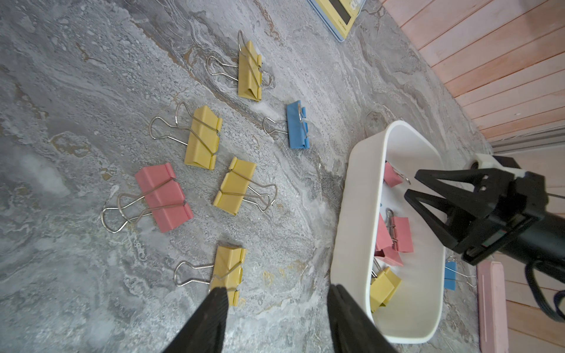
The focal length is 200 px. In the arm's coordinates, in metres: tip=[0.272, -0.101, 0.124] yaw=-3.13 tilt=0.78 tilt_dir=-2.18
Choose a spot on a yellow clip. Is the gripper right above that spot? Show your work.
Yellow clip: at (230, 256)
Spot straight below the gripper: (224, 254)
Gap right in the image ≈ 0.005 m
Gap up in the image ≈ -0.002 m
Image right, in the arm's axes = (cos(yaw), sin(yaw)) = (cos(-3.13), sin(-3.13)) = (-1.000, -0.012)
Image up, in the arm's axes = (-sin(yaw), cos(yaw)) = (0.012, -1.000)
Move = gap right × image right + gap up × image up = 0.005 × (-1.000, -0.012) + (-0.002) × (0.012, -1.000) = (-0.005, 0.002) m
New position = tip + move = (0.272, -0.101) + (-0.005, 0.002) = (0.267, -0.099) m
Distance to move = √((-0.005)² + 0.002²) = 0.005 m
Lined up (within 0.02 m)? 0.005 < 0.02, so yes
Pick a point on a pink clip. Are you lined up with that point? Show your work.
Pink clip: at (154, 175)
Spot straight below the gripper: (224, 254)
Gap right in the image ≈ -0.057 m
Gap up in the image ≈ 0.062 m
Image right, in the arm's axes = (cos(yaw), sin(yaw)) = (cos(-3.13), sin(-3.13)) = (-1.000, -0.012)
Image up, in the arm's axes = (-sin(yaw), cos(yaw)) = (0.012, -1.000)
Move = gap right × image right + gap up × image up = -0.057 × (-1.000, -0.012) + 0.062 × (0.012, -1.000) = (0.058, -0.061) m
New position = tip + move = (0.272, -0.101) + (0.058, -0.061) = (0.330, -0.162) m
Distance to move = √(0.058² + (-0.061)²) = 0.084 m
Lined up (within 0.02 m)? 0.084 ≥ 0.02, so no
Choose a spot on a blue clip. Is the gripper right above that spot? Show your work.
Blue clip: at (299, 141)
Spot straight below the gripper: (224, 254)
Gap right in the image ≈ 0.083 m
Gap up in the image ≈ 0.111 m
Image right, in the arm's axes = (cos(yaw), sin(yaw)) = (cos(-3.13), sin(-3.13)) = (-1.000, -0.012)
Image up, in the arm's axes = (-sin(yaw), cos(yaw)) = (0.012, -1.000)
Move = gap right × image right + gap up × image up = 0.083 × (-1.000, -0.012) + 0.111 × (0.012, -1.000) = (-0.082, -0.112) m
New position = tip + move = (0.272, -0.101) + (-0.082, -0.112) = (0.190, -0.213) m
Distance to move = √((-0.082)² + (-0.112)²) = 0.139 m
Lined up (within 0.02 m)? 0.139 ≥ 0.02, so no
